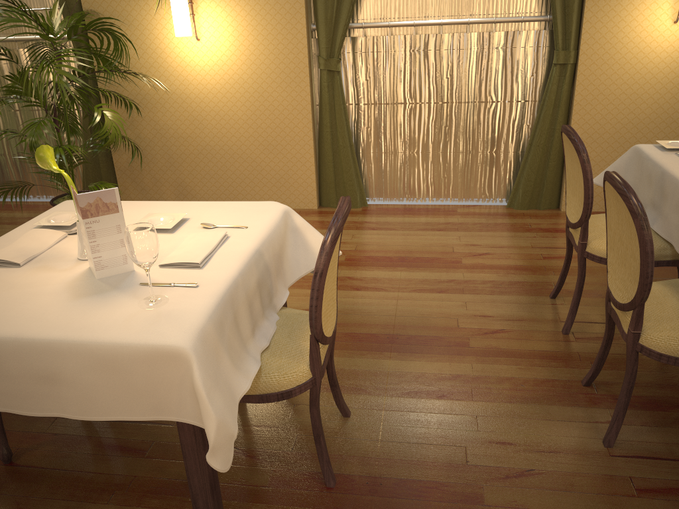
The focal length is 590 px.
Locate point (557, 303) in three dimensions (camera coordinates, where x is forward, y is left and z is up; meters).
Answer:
(3.08, -1.14, -0.26)

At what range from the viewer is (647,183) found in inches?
111

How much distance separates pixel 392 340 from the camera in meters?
2.82

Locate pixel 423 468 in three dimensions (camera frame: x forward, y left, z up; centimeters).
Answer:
(206, -29, -75)

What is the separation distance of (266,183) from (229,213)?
7.64 feet

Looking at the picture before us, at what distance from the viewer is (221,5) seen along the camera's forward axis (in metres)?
4.12

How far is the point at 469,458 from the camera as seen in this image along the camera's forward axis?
209 cm

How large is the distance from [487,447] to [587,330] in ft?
3.32

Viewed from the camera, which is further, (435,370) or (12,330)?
(435,370)

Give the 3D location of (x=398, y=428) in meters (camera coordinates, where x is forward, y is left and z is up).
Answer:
(2.25, -0.22, -0.67)

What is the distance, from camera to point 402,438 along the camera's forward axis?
7.21 ft

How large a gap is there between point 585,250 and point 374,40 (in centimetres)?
237

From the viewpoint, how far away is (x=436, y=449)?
2.14 meters

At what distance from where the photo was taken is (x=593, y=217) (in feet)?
9.39

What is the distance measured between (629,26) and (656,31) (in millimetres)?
174

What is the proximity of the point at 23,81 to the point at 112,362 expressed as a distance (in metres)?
2.96

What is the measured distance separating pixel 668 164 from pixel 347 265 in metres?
1.80

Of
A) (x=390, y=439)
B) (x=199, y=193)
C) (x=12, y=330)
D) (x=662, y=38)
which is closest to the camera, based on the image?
(x=12, y=330)

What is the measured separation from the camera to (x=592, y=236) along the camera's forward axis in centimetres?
268

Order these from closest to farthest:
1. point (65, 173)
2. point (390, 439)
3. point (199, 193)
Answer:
point (65, 173)
point (390, 439)
point (199, 193)

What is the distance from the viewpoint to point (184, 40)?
426cm

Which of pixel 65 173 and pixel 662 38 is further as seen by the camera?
pixel 662 38

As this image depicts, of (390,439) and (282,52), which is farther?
(282,52)
